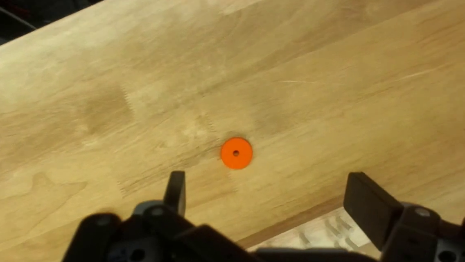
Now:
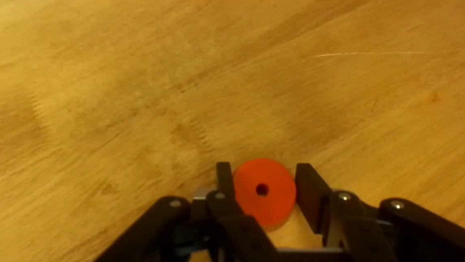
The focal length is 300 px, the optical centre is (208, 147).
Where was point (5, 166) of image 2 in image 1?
[113, 128]
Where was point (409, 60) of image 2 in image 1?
[336, 89]
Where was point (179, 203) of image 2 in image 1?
on the gripper
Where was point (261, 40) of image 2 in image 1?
[252, 67]
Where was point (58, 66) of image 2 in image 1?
[136, 73]
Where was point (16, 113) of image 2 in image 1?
[116, 100]
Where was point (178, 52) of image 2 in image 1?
[203, 71]
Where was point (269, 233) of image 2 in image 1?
[236, 174]
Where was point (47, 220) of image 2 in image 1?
[135, 156]
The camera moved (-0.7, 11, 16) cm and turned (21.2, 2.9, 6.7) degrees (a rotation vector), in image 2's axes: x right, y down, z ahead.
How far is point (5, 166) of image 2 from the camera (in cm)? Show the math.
Same point in image 1: (113, 128)
Lens distortion: small
Without the rotation = (113, 128) rotated by (-21.2, -2.9, -6.7) degrees = (95, 256)
Shift in x = 95 - 5 = 90 px
Pixels from centre = 95 - 208 = -113 px
Depth = (focal length * move right - pixels from centre * move ahead) / shift = (300 * (-0.7) - (-113) * 16) / 90 = (-210 - (-1808)) / 90 = 1598 / 90 = 17.8 cm
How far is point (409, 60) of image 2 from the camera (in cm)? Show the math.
Same point in image 1: (336, 89)
Lens distortion: small
Without the rotation = (336, 89) rotated by (-21.2, -2.9, -6.7) degrees = (316, 188)
Shift in y = 188 - 60 = 128 px
Pixels from centre = 188 - 147 = 41 px
Depth = (focal length * move down - pixels from centre * move ahead) / shift = (300 * 11 - 41 * 16) / 128 = (3300 - 656) / 128 = 2644 / 128 = 20.7 cm
